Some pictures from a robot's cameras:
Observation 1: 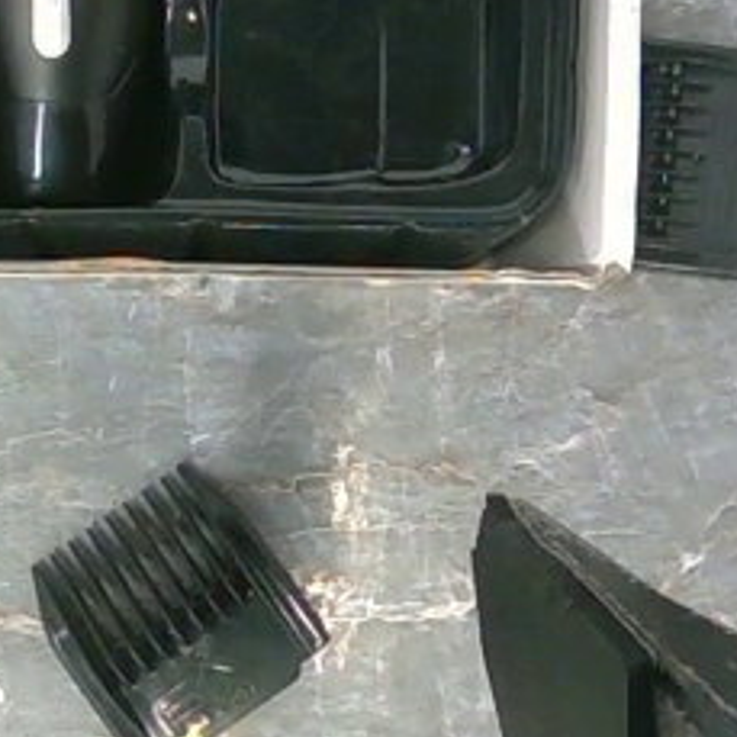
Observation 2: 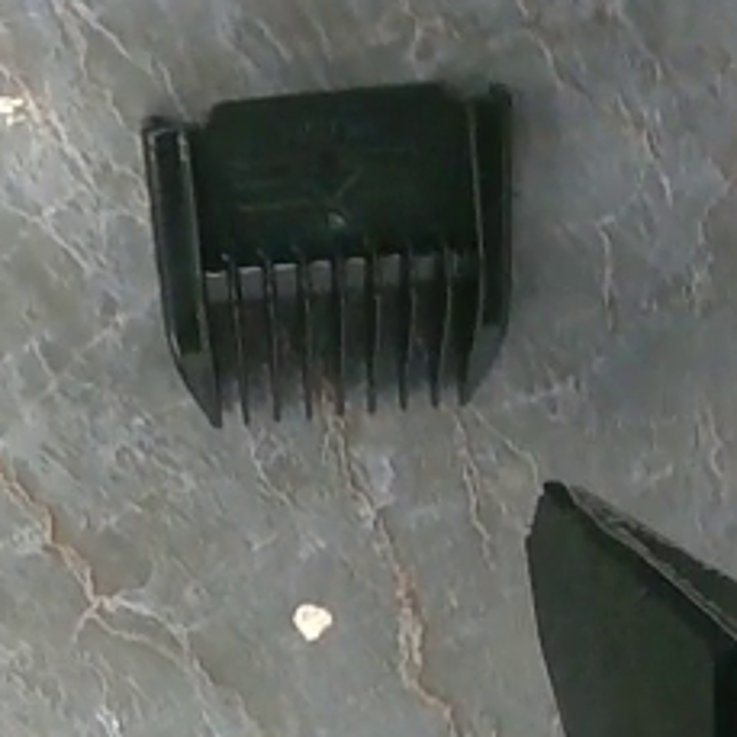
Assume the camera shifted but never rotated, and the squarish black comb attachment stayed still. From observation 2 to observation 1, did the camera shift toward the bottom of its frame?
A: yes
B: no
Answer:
B
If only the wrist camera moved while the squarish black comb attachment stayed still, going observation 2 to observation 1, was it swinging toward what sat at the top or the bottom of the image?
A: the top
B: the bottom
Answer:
A
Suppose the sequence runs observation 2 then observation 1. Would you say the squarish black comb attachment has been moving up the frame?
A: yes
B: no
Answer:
B
